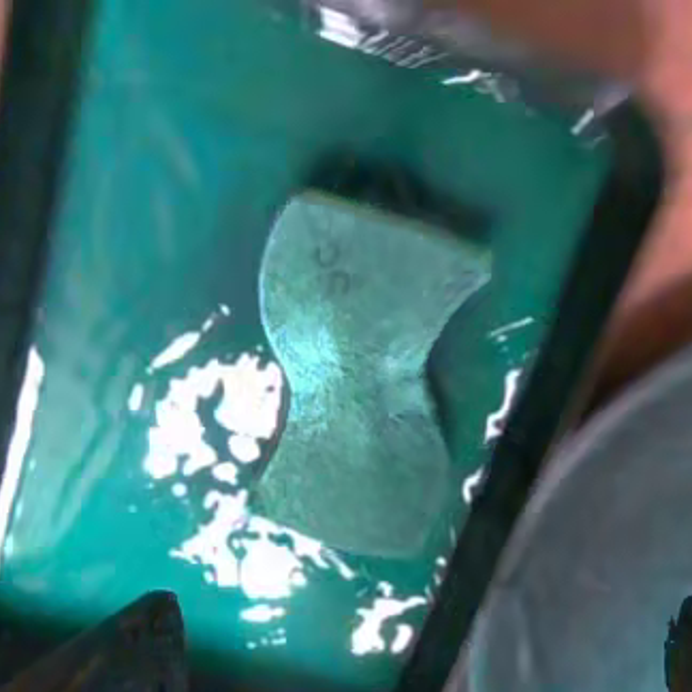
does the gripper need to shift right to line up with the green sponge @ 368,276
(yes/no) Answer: no
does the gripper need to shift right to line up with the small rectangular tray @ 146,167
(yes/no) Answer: no
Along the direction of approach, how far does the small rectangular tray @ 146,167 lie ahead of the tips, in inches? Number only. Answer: 6.6
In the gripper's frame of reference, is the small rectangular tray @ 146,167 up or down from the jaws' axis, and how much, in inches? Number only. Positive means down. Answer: -1.4
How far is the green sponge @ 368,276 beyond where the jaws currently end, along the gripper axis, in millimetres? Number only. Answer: 140
